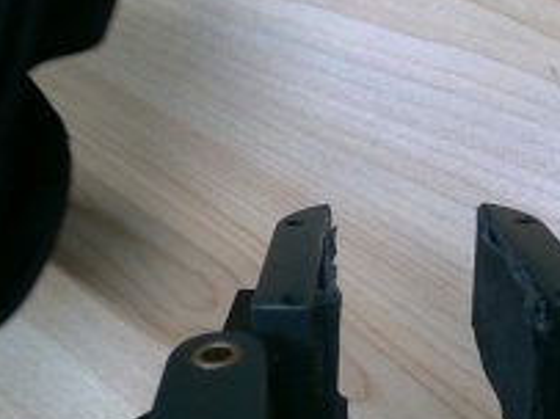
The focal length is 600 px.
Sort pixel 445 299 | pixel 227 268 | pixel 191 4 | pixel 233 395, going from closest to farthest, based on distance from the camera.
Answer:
pixel 233 395 → pixel 445 299 → pixel 227 268 → pixel 191 4

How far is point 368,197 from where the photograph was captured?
16.7 cm

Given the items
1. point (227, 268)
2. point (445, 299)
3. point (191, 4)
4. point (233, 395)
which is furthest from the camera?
point (191, 4)

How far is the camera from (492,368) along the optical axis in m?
0.09

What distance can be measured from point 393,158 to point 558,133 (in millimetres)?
46

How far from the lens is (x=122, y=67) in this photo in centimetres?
21.2

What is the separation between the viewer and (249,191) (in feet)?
0.59

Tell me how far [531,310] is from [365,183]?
9.9cm

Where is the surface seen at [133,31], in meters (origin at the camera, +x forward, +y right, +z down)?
(0.217, -0.050, -0.062)

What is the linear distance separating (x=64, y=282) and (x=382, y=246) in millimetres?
96

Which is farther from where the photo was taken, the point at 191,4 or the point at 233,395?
the point at 191,4

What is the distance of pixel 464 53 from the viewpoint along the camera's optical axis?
174 millimetres

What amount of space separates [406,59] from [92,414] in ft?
0.44

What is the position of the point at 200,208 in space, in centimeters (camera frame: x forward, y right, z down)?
(18.2, -2.3, 0.0)

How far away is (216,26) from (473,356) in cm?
13.6

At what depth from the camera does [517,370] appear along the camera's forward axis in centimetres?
7.8

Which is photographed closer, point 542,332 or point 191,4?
point 542,332

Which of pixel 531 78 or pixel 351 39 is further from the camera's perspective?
pixel 351 39

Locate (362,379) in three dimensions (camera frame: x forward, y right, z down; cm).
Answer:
(14.9, 2.1, 4.3)

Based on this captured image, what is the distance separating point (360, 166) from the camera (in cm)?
17.1

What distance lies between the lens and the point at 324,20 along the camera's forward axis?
194 millimetres

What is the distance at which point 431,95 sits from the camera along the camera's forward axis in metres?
0.17

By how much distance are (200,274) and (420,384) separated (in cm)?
6.9
